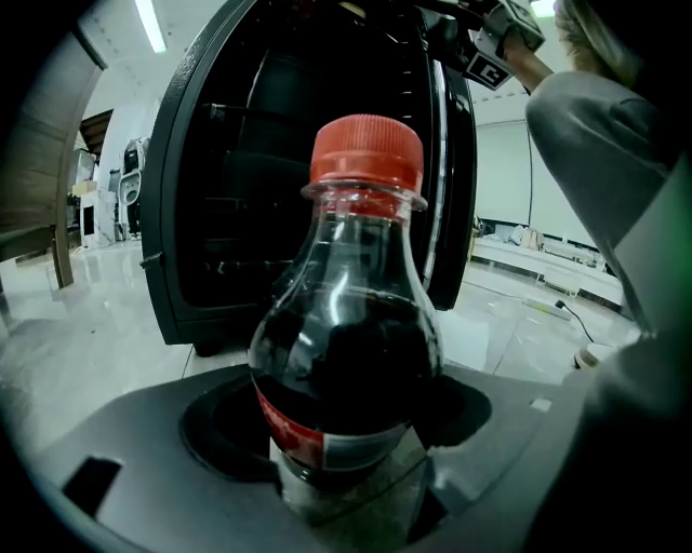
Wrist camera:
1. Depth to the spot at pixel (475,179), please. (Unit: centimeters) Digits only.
20.9
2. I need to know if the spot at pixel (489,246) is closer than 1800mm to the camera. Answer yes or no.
no
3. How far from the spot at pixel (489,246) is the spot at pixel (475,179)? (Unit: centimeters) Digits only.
336.1
